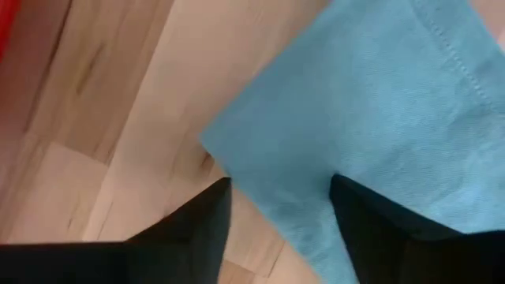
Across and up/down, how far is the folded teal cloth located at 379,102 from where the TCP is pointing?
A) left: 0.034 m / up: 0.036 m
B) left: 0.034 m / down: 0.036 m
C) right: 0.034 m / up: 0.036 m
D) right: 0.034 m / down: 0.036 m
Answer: C) right: 0.034 m / up: 0.036 m
